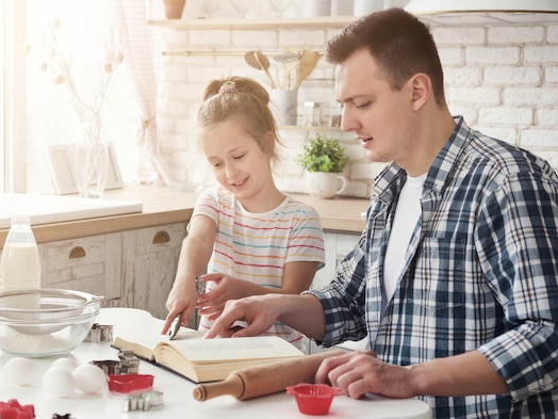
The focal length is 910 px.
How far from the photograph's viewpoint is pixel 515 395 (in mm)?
1519

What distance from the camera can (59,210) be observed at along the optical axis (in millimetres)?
3119

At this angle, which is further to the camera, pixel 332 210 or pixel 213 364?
pixel 332 210

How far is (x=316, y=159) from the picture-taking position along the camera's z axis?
3929 mm

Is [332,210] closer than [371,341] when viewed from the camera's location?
No

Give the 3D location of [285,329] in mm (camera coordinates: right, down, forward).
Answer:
(17, 291, 2208)

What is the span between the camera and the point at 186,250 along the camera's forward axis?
229 cm

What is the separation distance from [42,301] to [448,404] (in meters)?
0.80

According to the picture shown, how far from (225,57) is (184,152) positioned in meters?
0.51

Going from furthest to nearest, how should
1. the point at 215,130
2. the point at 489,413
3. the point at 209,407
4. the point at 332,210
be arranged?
1. the point at 332,210
2. the point at 215,130
3. the point at 489,413
4. the point at 209,407

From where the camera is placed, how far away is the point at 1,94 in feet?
12.2

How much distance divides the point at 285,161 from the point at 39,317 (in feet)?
8.51

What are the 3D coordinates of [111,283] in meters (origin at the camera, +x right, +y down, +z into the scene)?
(-0.60, 0.26, 3.25)

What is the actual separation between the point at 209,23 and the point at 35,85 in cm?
81

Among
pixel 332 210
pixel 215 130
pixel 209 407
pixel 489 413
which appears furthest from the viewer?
pixel 332 210

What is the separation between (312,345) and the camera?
11.1 ft

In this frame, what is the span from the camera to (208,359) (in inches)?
58.5

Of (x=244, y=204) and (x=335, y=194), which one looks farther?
(x=335, y=194)

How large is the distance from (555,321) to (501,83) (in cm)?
227

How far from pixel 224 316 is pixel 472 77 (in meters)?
2.27

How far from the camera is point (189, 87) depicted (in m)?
4.34

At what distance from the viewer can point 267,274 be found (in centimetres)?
236

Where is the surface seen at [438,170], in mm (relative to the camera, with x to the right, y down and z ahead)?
(313, -77, 1803)
